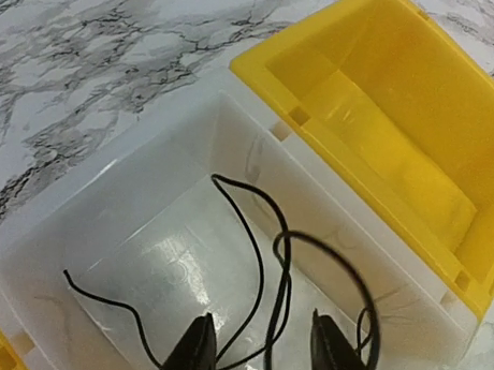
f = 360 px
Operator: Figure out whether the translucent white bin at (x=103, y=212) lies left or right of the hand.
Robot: left
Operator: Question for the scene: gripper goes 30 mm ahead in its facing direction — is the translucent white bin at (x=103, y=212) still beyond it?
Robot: Yes.
